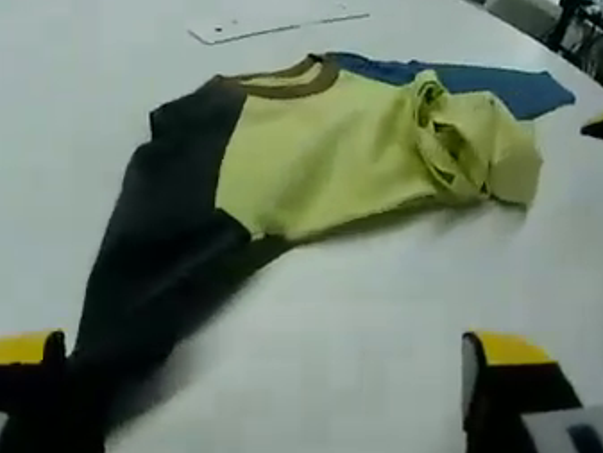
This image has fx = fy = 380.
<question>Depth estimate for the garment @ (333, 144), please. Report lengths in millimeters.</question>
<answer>approximately 262 mm</answer>
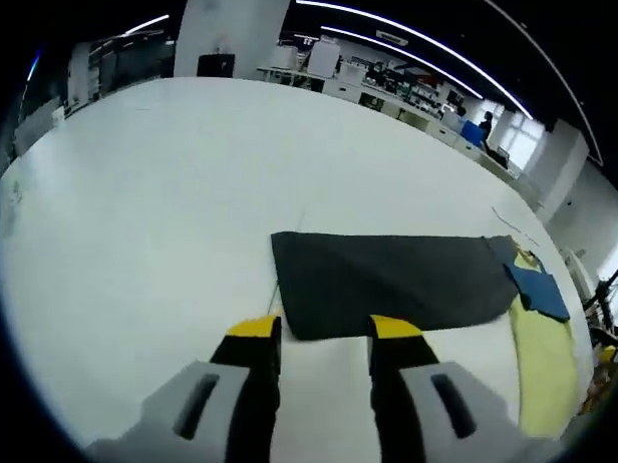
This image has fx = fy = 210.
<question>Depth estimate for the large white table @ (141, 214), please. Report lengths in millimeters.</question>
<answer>approximately 169 mm</answer>
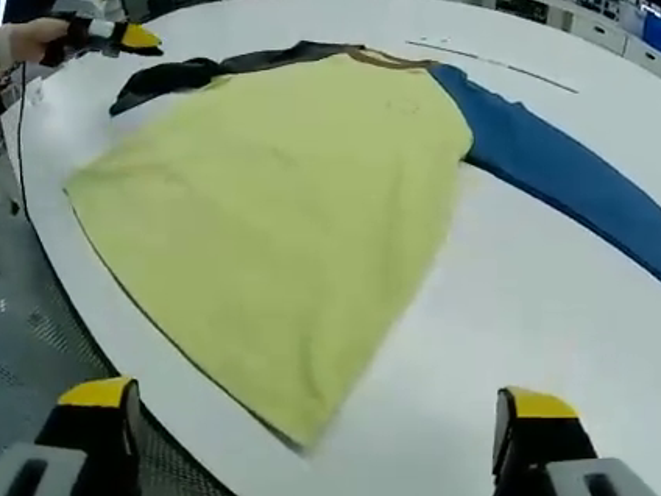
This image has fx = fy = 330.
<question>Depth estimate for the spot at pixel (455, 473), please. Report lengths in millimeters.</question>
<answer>approximately 118 mm</answer>
